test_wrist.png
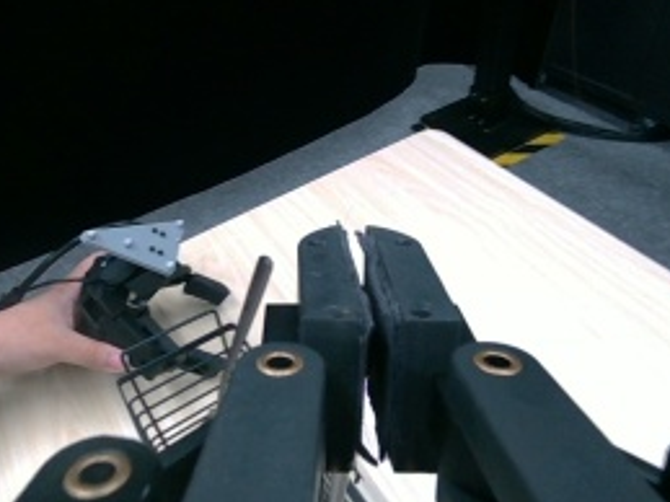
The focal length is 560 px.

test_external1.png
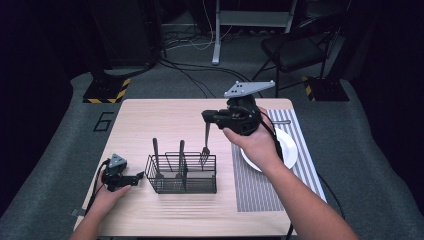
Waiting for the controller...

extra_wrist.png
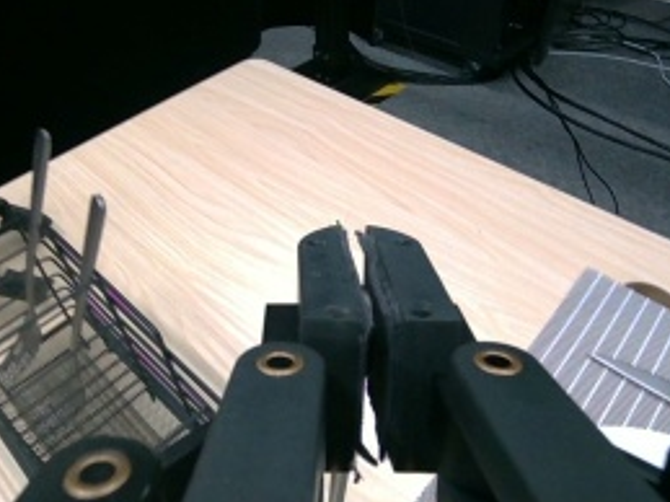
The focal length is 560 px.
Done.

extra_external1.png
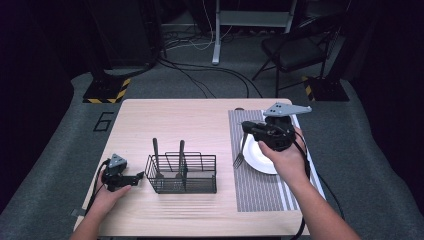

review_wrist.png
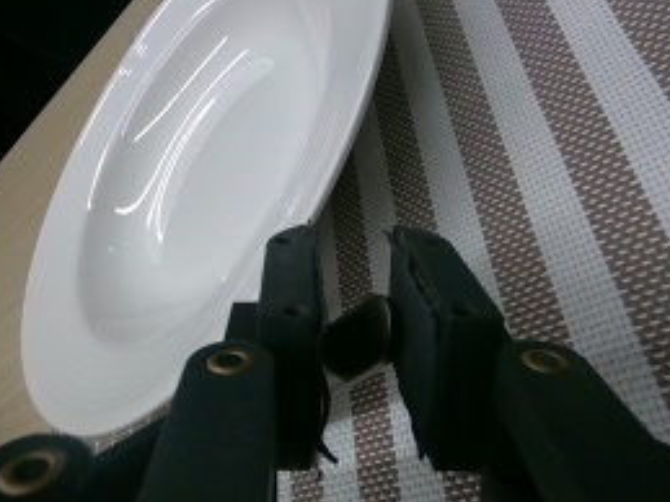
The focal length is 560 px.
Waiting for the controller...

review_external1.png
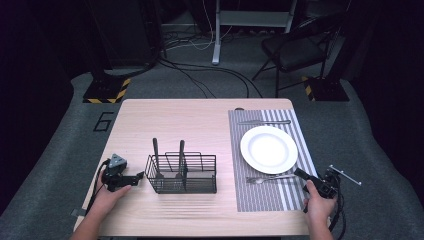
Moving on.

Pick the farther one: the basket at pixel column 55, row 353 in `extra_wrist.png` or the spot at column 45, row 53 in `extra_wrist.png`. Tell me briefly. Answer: Probably the spot at column 45, row 53 in `extra_wrist.png`.
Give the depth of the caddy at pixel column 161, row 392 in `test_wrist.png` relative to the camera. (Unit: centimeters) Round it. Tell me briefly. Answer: Estimated at 47 centimeters.
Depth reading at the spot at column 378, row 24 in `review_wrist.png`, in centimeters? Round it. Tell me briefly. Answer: Around 13 centimeters.
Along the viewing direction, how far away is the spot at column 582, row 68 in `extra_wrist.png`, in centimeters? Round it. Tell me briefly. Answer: The depth is 189 centimeters.
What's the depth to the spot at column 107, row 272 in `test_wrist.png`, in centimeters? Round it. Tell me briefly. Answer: Depth: 43 centimeters.
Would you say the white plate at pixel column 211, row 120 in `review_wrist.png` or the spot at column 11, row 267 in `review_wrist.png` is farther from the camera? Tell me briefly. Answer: Farther: the spot at column 11, row 267 in `review_wrist.png`
